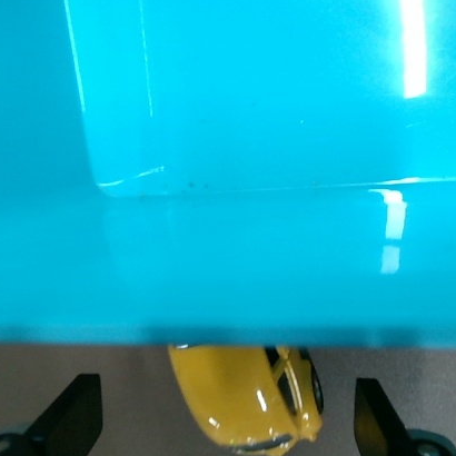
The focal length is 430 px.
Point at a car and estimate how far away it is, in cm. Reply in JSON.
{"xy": [249, 399], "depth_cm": 15.6}
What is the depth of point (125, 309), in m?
0.086
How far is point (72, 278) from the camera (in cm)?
10.0
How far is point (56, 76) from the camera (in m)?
0.153
